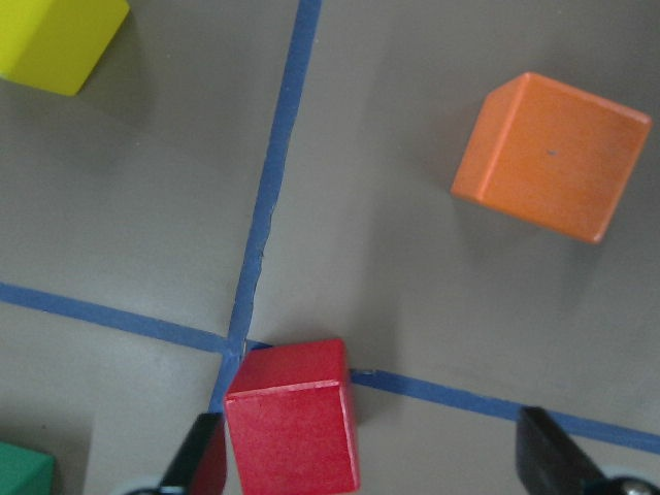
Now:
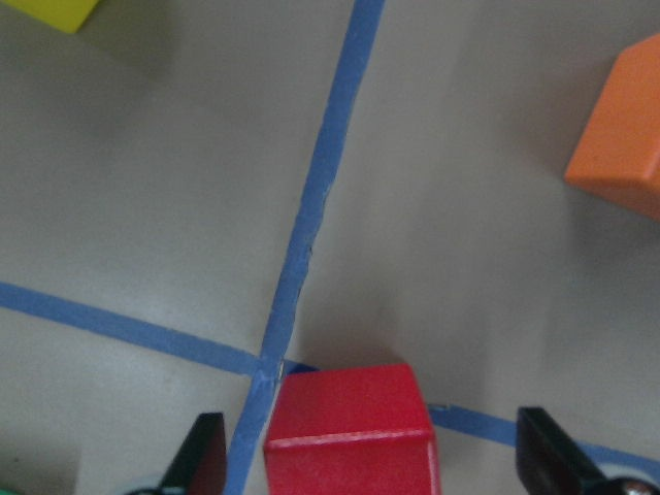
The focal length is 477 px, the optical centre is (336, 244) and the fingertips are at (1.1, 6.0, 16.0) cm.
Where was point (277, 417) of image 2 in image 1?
[236, 378]
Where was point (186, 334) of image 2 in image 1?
[170, 323]
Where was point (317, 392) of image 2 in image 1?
[268, 360]
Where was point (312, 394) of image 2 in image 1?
[264, 362]
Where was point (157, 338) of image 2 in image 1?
[148, 327]
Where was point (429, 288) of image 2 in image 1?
[354, 280]
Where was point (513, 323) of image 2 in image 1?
[419, 305]
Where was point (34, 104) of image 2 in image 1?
[45, 151]
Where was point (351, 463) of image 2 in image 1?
[286, 407]
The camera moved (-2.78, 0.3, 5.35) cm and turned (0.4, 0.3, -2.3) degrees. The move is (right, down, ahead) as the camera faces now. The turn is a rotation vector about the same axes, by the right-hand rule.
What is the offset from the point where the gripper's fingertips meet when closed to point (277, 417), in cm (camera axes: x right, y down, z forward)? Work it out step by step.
In image 1: (236, 378)
Lens distortion: small
Corrected for the turn = (236, 378) rotated by (-0.4, -0.3, 2.3) degrees = (228, 378)
Shift in x = 228 - 277 = -49 px
Pixels from centre = 228 - 336 = -108 px
Depth = (focal length * move right - pixels from centre * move ahead) / shift = (477 * (-2.78) - (-108) * 5.35) / (-49) = (-1326.06 - (-577.8)) / (-49) = -748.26 / (-49) = 15.3 cm
Right of the camera = (x - centre x) * depth / focal length = (277 - 336) * 15.3 / 477 = -1.9 cm
Down from the camera = (y - centre y) * depth / focal length = (417 - 244) * 15.3 / 477 = 5.5 cm
Offset = (right, down, depth) - fingertips = (-1.9, 5.5, 15.3) - (1.1, 6.0, 16.0) = (-3.0, -0.5, -0.7) cm
Would the fingertips close on that exact spot? maybe
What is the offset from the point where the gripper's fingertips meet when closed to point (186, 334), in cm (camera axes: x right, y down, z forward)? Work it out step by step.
In image 1: (170, 323)
Lens distortion: small
Corrected for the turn = (170, 323) rotated by (-0.4, -0.3, 2.3) degrees = (164, 320)
Shift in x = 164 - 186 = -22 px
Pixels from centre = 164 - 336 = -172 px
Depth = (focal length * move right - pixels from centre * move ahead) / shift = (477 * (-2.78) - (-172) * 5.35) / (-22) = (-1326.06 - (-920.2)) / (-22) = -405.86 / (-22) = 18.4 cm
Right of the camera = (x - centre x) * depth / focal length = (186 - 336) * 18.4 / 477 = -5.8 cm
Down from the camera = (y - centre y) * depth / focal length = (334 - 244) * 18.4 / 477 = 3.5 cm
Offset = (right, down, depth) - fingertips = (-5.8, 3.5, 18.4) - (1.1, 6.0, 16.0) = (-6.9, -2.5, 2.4) cm
Would the fingertips close on that exact spot? no
